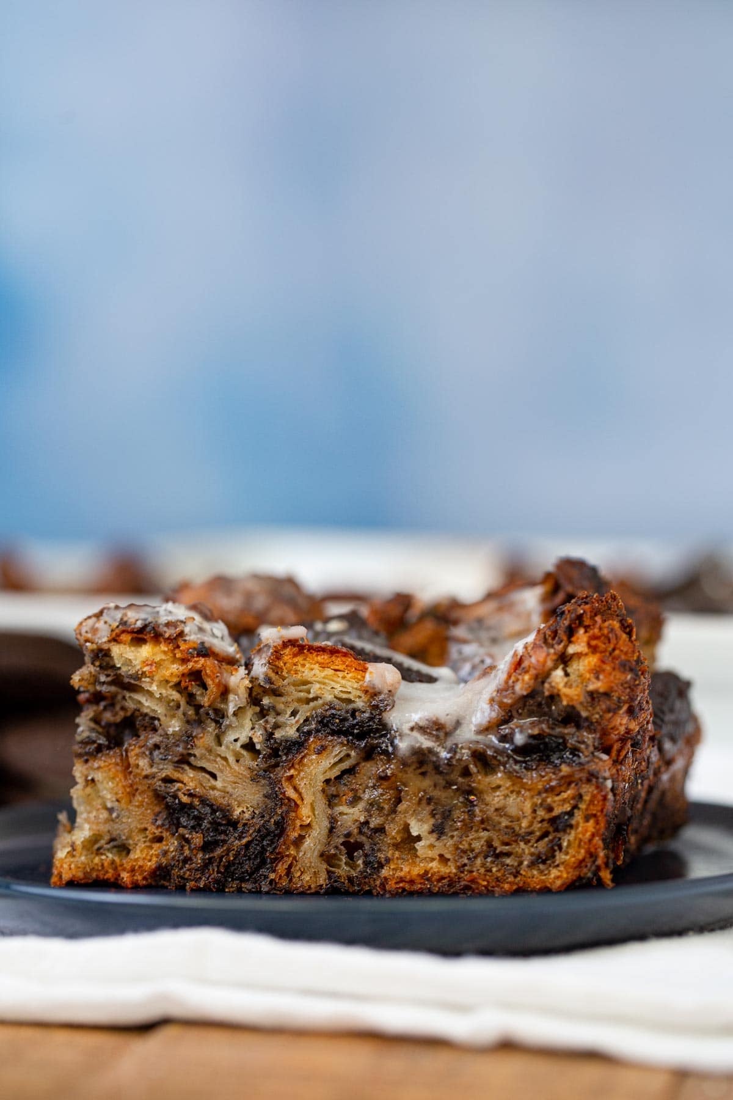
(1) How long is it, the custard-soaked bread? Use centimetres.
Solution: 9.5
